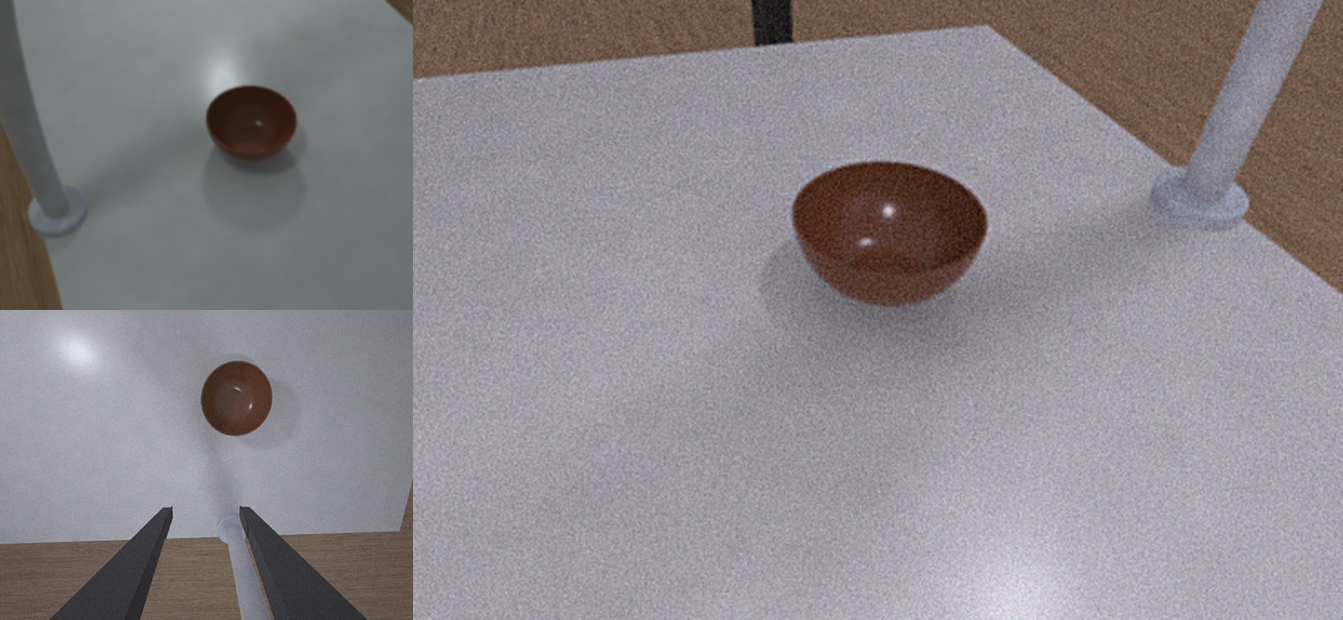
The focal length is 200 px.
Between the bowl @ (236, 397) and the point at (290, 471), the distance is 24.3 centimeters.
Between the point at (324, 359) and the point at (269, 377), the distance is 13.4 centimeters.
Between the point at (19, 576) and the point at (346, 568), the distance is 232.0 centimeters.
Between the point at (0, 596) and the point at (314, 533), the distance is 210.4 centimeters.
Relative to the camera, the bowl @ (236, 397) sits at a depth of 48.4 centimeters.
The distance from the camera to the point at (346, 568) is 144.5 centimeters.
